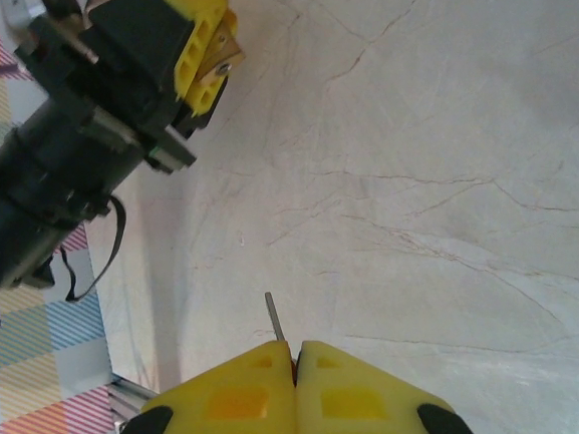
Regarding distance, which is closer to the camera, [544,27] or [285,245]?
[544,27]

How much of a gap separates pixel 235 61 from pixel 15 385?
0.72m

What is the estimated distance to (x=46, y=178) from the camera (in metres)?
0.19

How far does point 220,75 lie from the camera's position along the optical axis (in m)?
0.22

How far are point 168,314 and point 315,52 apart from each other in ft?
1.11

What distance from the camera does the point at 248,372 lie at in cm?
7.5

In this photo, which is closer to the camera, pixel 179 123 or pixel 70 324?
pixel 179 123

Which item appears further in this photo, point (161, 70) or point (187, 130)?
point (187, 130)

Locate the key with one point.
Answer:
(275, 319)

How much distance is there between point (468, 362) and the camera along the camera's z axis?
0.571 ft

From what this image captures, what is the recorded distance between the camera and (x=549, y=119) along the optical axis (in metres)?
0.14

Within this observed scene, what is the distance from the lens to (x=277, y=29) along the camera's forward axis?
0.24 meters

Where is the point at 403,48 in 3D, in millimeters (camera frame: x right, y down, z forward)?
(51, -76, 176)

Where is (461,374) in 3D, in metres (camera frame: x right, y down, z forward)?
(0.077, 0.071, 0.178)

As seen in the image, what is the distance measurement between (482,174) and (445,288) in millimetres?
53

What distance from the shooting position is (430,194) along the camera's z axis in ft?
0.58

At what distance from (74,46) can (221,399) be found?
0.629 feet

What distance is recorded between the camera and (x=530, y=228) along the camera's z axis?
14.7 centimetres
